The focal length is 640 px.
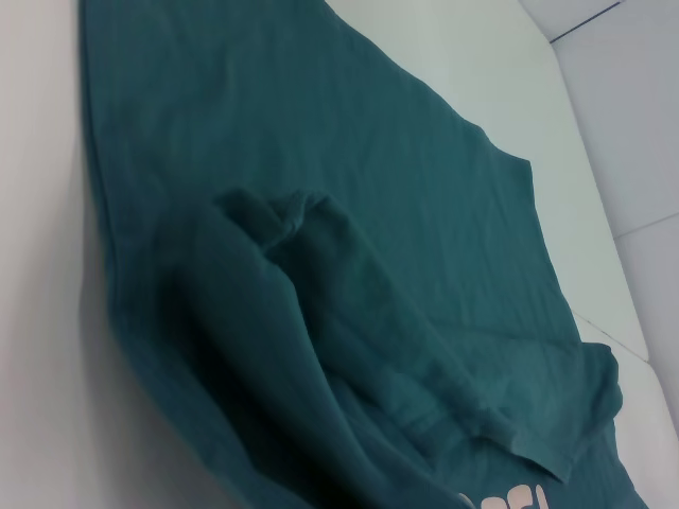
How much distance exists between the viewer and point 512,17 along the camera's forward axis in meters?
0.95

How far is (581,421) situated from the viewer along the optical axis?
1.801 feet

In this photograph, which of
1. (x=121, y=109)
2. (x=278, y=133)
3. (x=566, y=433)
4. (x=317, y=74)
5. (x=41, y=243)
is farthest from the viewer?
(x=566, y=433)

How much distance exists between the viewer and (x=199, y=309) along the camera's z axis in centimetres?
25.8

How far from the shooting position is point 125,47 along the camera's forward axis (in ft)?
0.96

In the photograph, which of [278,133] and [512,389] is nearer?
[278,133]

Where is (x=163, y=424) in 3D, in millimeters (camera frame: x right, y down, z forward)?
(-61, 60, 237)

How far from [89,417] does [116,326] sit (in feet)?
0.11

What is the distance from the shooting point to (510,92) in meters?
0.79

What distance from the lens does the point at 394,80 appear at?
1.706ft

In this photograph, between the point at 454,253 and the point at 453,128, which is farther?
the point at 453,128

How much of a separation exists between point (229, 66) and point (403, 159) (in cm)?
17.2

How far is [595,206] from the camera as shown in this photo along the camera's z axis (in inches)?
36.26

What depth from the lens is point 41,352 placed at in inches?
8.30

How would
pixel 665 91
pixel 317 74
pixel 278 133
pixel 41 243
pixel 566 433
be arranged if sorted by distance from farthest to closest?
1. pixel 665 91
2. pixel 566 433
3. pixel 317 74
4. pixel 278 133
5. pixel 41 243

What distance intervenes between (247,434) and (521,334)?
32.9cm

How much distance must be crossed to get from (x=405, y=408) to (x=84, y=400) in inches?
7.18

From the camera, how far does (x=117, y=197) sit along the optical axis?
25.4cm

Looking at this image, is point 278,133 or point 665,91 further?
point 665,91

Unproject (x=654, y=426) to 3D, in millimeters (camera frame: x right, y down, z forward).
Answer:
(364, 190, 738)

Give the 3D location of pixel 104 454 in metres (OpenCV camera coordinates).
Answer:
(-0.075, 0.065, 0.215)

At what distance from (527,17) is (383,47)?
0.60m

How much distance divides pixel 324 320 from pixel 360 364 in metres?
0.03
